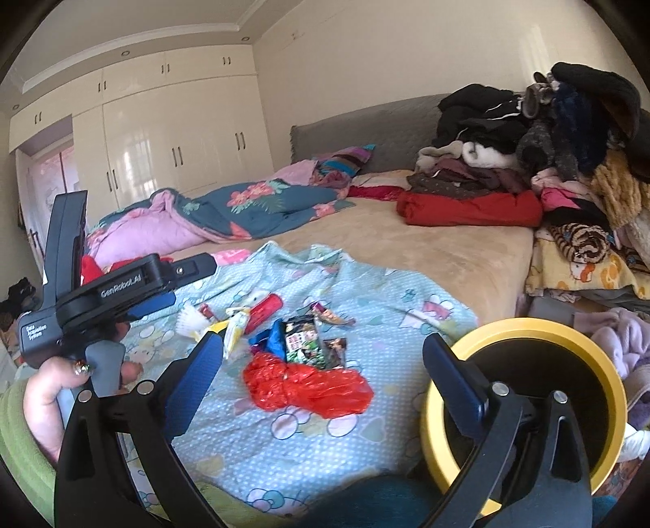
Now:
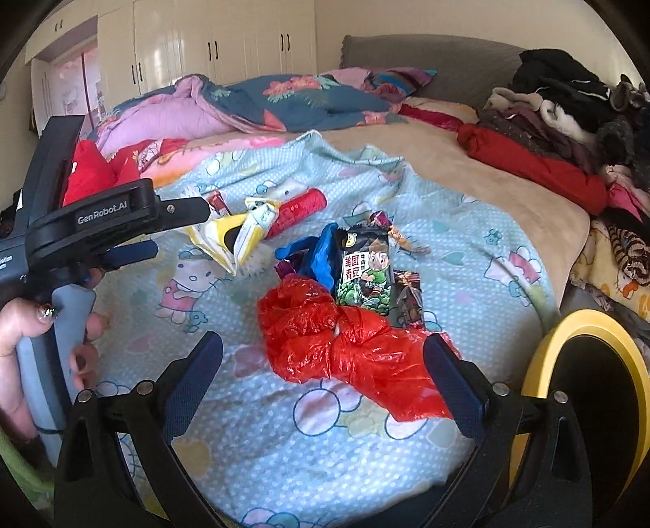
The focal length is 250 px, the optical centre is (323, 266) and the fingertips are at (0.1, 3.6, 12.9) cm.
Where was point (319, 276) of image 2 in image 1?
[273, 350]
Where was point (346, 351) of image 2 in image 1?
[291, 386]
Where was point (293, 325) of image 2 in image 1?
[261, 376]
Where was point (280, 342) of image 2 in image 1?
[255, 387]
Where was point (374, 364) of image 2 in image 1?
[307, 391]
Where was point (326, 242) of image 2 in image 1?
[275, 331]
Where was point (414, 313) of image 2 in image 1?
[337, 362]
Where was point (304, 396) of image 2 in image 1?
[276, 419]
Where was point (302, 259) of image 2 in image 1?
[266, 343]
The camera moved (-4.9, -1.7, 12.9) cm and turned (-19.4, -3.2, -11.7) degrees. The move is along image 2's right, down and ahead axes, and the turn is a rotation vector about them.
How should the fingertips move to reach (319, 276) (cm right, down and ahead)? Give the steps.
In image 1: (273, 350)
Lens distortion: too large to triangulate
Depth by eye ≈ 17.7 cm
Right of the camera = (x − centre x) × depth ÷ focal length = (319 − 323) × 17.7 ÷ 250 = -0.3 cm
Down from the camera = (y − centre y) × depth ÷ focal length = (276 − 266) × 17.7 ÷ 250 = 0.7 cm
Offset = (right, down, depth) − fingertips = (-0.3, 0.7, 17.7) − (0.1, 3.6, 12.9) = (-0.4, -2.9, 4.8) cm
If I closed now, would that point be between the fingertips? no
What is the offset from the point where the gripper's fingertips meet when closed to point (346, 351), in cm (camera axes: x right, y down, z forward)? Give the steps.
In image 1: (291, 386)
Lens distortion: too large to triangulate
Depth by eye ≈ 13.8 cm
Right of the camera ≈ 1.4 cm
Down from the camera ≈ 4.9 cm
Offset = (right, down, depth) − fingertips = (1.4, 4.9, 13.8) − (0.1, 3.6, 12.9) = (1.3, 1.3, 0.9) cm
If I closed now, would that point be between the fingertips? maybe
